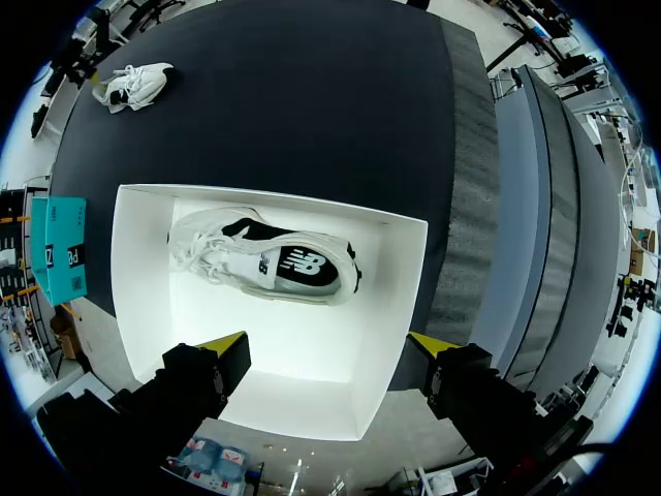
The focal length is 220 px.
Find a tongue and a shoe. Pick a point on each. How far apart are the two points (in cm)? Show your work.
Tongue: at (258, 269), depth ≈ 24.6 cm
Shoe: at (230, 247), depth ≈ 24.3 cm
Offset across the image ≈ 4.3 cm
Depth offset = 24.6 - 24.3 = 0.3 cm
Total distance = sqrt(offset across the image^2 + depth offset^2) = sqrt(4.3^2 + 0.3^2) = 4.3 cm
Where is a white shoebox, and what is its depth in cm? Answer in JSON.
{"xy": [315, 382], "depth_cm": 35.0}
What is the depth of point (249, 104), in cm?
29.9
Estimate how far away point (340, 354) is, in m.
0.350
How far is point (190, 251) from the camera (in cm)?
24.8
